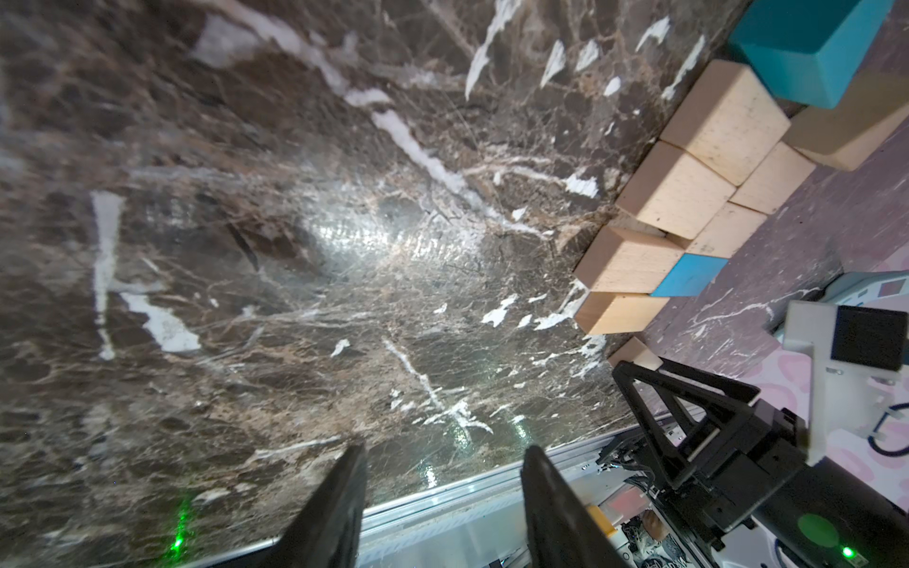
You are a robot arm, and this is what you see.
<question>Which horizontal and vertical shift centers the end effector on the tan block at pixel column 727, row 123?</question>
<answer>right by 11.3 cm / up by 8.5 cm</answer>
<question>Which way should I jog the tool to line it up with the teal rectangular block at pixel column 696, row 269, left or right?</question>
<answer>right</answer>
<question>how far forward along the gripper's pointing direction is the teal rectangular block at pixel column 696, row 269 relative to the finger tips</question>
<answer>11.6 cm</answer>
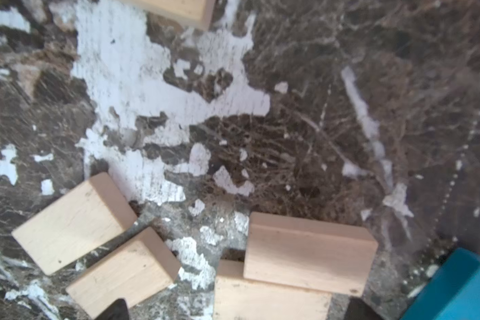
<question>Which horizontal and vertical shift centers the end effector on the tan block at pixel column 92, row 214?</question>
<answer>left by 7.3 cm / up by 2.3 cm</answer>
<question>Which way should I jog the tool to line it up with the teal rectangular block at pixel column 474, row 294, left or right?</question>
<answer>right</answer>
<question>how far forward along the gripper's pointing direction is the tan block at pixel column 92, row 214 relative to the finger tips</question>
<answer>3.3 cm</answer>
